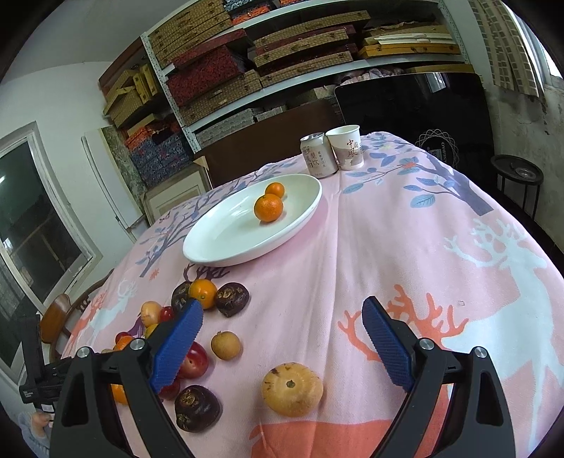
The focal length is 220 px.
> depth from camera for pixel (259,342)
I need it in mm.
187 millimeters
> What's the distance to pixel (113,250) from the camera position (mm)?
1161 millimeters
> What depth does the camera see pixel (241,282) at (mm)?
270 millimeters
